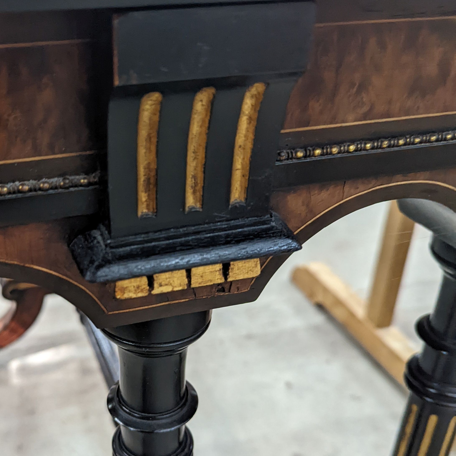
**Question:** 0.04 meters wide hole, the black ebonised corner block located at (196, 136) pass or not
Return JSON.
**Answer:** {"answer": false}

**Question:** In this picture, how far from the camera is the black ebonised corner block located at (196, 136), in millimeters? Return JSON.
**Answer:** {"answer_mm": 410}

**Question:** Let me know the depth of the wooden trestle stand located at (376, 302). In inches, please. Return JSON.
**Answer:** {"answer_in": 45.1}

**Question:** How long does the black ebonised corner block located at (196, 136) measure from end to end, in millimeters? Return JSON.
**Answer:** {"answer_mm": 125}

